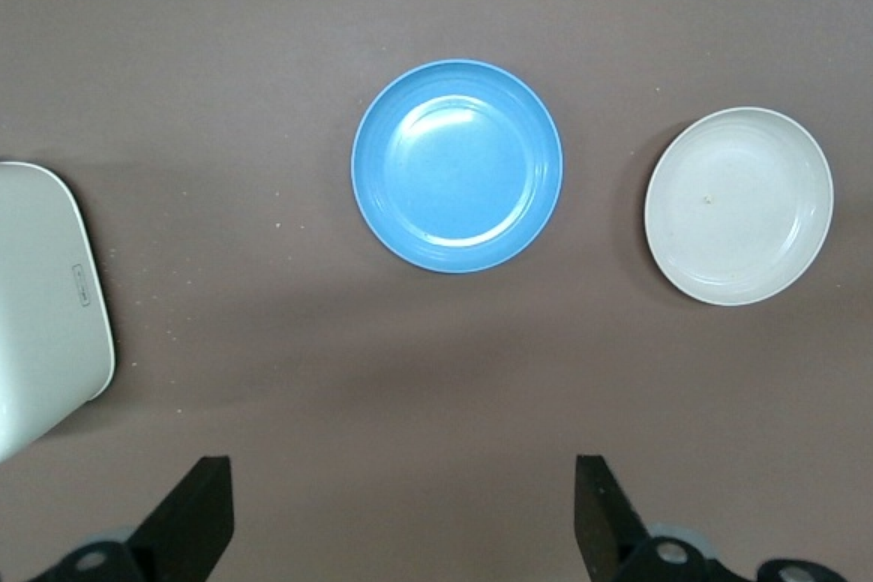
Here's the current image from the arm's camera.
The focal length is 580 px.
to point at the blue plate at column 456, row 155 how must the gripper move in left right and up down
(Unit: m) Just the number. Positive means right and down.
[+0.023, -0.116]
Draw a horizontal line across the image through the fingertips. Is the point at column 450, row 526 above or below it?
below
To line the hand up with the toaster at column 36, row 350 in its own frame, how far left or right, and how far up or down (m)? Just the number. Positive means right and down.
[-0.298, +0.039]
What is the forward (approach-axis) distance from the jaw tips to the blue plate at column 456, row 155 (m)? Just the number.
0.404
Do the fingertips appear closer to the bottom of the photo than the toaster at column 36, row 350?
yes
